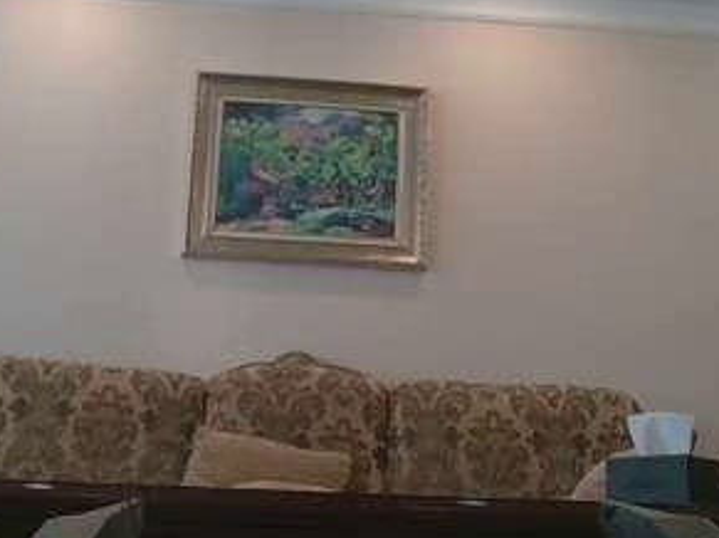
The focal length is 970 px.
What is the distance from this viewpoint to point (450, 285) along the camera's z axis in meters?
3.236

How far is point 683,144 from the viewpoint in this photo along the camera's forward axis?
348.0 cm

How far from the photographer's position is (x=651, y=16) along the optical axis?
361.5 centimetres

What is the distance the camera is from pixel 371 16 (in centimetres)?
349.6

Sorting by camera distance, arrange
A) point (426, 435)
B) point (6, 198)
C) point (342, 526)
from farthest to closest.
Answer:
point (6, 198), point (426, 435), point (342, 526)

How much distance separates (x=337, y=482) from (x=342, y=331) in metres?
0.641

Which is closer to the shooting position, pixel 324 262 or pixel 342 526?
pixel 342 526

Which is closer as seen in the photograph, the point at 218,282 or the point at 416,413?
the point at 416,413

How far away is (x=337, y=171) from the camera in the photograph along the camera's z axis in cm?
329.9

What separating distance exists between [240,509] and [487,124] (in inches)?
107.37

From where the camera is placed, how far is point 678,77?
11.678 feet

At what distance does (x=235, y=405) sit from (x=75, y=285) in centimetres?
73.3

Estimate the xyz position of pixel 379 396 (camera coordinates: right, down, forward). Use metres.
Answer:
(0.057, 0.377, 2.861)

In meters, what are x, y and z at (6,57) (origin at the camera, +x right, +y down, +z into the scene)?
(-1.214, -0.726, 3.294)

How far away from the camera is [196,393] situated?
9.197 ft

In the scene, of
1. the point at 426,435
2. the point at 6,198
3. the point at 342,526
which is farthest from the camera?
the point at 6,198

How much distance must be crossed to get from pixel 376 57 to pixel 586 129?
784 millimetres

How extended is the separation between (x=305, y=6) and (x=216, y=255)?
0.987 meters

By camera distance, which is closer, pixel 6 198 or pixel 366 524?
pixel 366 524

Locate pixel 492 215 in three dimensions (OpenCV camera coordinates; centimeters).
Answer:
(45.2, -18.0, 332.3)

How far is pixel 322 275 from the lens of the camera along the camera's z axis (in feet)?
10.503

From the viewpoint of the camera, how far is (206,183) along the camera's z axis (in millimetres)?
3238

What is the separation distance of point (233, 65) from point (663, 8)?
5.252 ft
